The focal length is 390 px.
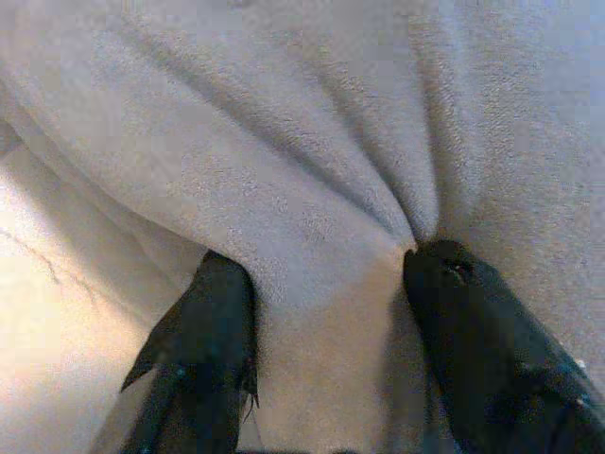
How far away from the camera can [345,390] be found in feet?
0.28

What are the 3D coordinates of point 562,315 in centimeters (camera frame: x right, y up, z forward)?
(5.6, -1.9, 8.4)

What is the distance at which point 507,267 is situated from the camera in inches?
3.53

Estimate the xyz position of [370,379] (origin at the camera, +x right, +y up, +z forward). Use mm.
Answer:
(14, -34, 86)

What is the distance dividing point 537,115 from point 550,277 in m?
0.04

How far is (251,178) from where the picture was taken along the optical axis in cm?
8.0

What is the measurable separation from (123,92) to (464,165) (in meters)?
0.08

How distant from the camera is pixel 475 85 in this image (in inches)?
3.22

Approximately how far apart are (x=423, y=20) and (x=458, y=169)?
0.107 ft

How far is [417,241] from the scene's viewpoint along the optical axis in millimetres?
96

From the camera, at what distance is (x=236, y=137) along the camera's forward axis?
0.08m

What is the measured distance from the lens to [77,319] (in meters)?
0.10

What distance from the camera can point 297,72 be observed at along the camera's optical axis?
8.1 cm

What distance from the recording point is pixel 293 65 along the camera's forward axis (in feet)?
0.27

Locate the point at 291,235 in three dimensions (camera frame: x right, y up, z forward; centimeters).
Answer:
(-0.4, -0.1, 8.2)

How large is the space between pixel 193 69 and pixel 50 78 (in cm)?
3.1

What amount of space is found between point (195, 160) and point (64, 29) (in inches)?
1.51

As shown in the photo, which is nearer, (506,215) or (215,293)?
(215,293)
